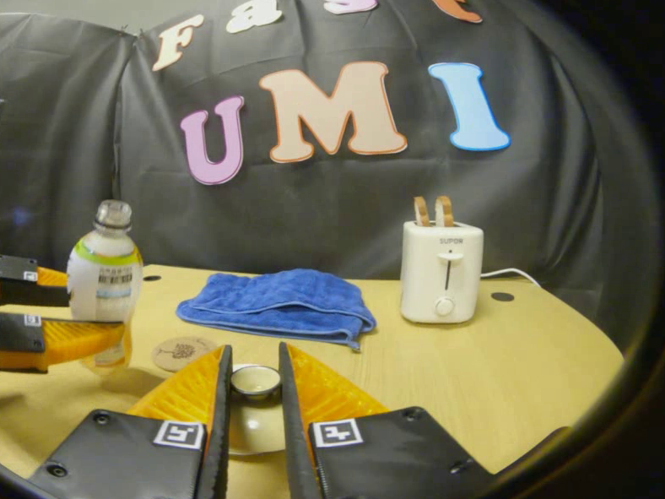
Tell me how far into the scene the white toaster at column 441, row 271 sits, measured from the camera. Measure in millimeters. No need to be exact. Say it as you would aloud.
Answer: three hundred eighty-nine millimetres
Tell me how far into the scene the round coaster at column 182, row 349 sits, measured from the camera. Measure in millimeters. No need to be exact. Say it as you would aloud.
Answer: two hundred ninety-seven millimetres
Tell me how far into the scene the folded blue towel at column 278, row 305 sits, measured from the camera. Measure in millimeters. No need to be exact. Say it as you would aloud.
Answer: four hundred thirteen millimetres
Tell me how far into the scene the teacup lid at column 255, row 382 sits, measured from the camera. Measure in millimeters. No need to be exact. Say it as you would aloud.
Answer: one hundred thirteen millimetres
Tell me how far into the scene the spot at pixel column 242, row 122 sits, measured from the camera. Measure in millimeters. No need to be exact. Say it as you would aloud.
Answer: seven hundred fifty-one millimetres
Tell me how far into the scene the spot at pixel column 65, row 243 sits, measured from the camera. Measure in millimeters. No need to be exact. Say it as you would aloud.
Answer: six hundred fifty-eight millimetres
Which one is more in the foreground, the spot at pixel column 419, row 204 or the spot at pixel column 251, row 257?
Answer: the spot at pixel column 419, row 204
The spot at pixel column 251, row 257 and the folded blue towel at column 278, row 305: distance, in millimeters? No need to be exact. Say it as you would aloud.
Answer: four hundred sixty-two millimetres
